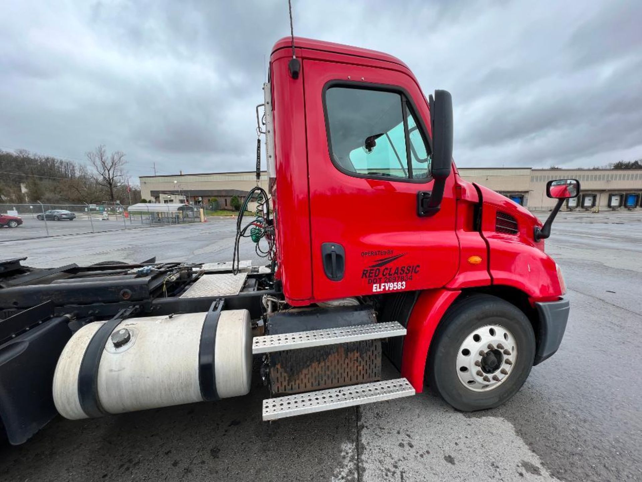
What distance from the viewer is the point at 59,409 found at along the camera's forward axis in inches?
72.6

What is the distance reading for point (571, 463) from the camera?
6.43ft

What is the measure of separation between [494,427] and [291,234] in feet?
7.40

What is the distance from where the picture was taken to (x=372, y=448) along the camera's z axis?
6.89ft

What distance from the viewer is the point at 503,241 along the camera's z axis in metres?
2.34

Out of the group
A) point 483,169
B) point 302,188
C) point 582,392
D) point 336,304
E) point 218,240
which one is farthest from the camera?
point 483,169

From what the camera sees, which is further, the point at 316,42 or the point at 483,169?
the point at 483,169

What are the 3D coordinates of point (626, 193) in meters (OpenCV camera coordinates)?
(60.01, -9.35, 55.59)

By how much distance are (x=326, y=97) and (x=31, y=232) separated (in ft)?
81.7

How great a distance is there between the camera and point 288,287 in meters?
2.01

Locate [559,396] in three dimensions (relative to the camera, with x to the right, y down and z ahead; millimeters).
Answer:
(2239, 1454, 2658)

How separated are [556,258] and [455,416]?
9.14 meters

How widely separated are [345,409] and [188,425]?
133 cm

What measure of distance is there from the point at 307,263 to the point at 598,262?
1036 cm

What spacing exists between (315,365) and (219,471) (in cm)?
95

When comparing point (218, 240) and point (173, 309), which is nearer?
point (173, 309)

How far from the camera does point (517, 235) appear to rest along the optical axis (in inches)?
101

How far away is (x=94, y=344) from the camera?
192 centimetres

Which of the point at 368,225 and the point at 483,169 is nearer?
the point at 368,225

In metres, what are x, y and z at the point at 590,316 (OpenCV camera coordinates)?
(4.26, 1.19, 4.47)

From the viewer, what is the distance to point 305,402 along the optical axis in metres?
1.95

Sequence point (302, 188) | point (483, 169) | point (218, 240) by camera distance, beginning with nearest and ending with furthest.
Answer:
1. point (302, 188)
2. point (218, 240)
3. point (483, 169)

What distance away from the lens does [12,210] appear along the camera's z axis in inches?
824
